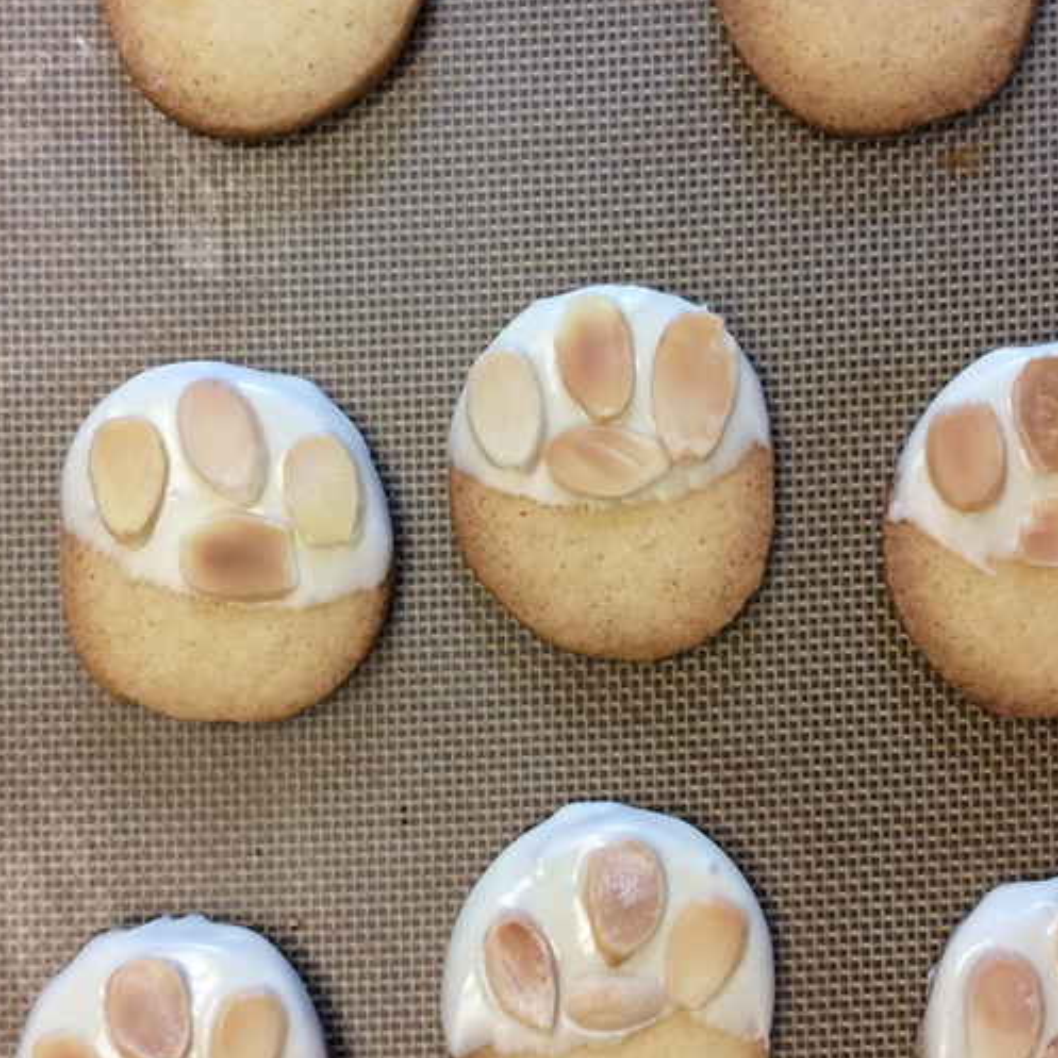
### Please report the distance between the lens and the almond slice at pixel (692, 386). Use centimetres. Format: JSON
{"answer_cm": 28}

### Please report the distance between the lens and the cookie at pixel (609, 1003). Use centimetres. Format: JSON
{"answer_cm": 28}

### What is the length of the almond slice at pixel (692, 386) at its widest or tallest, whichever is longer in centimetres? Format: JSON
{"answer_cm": 2}

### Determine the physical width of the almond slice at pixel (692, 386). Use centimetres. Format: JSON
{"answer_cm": 1}

